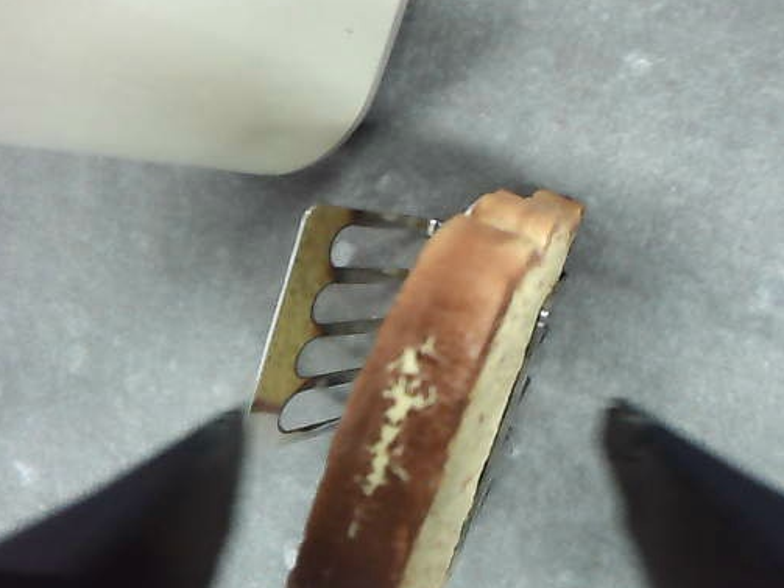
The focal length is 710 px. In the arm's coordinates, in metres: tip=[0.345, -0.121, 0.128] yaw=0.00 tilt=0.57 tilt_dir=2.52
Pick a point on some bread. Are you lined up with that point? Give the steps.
Bread: pixel (418, 429)
Going straight down, the gripper lands at: (427, 424)
Error right in the image: about 0.012 m
Error up in the image: about 0.005 m
Image right, in the arm's axes = (cos(yaw), sin(yaw)) = (cos(0.00), sin(0.00)) = (1.000, 0.000)
Image up, in the arm's axes = (-sin(yaw), cos(yaw)) = (0.000, 1.000)
Move = error right * image right + error up * image up = 0.012 * (1.000, 0.000) + 0.005 * (0.000, 1.000) = (0.012, 0.005) m
Target = tip + move = (0.345, -0.121) + (0.012, 0.005) = (0.357, -0.116) m
Length of the move = sqrt(0.012^2 + 0.005^2) = 0.013 m
Lined up (within 0.02 m)? 0.013 < 0.02, so yes
